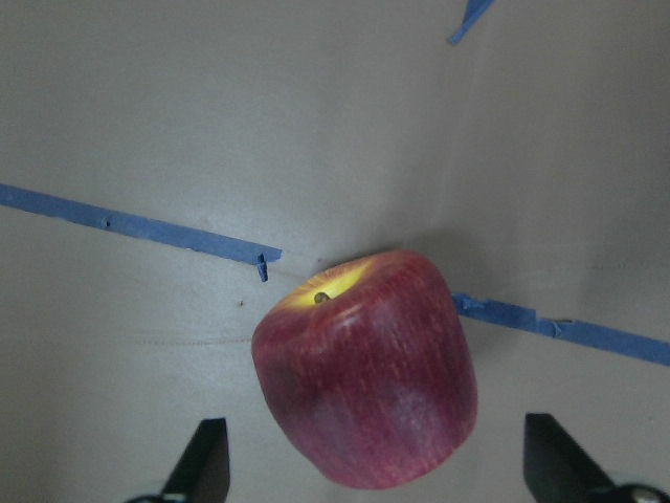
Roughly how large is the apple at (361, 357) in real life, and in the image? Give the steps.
True size ≈ 7.9 cm
Opposite edges: (331, 268), (403, 482)
Size in pixels = sqrt((403 - 331)^2 + (482 - 268)^2) = 226 px
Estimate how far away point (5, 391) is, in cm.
24.9
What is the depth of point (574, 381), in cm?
20.6
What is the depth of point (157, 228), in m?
0.217
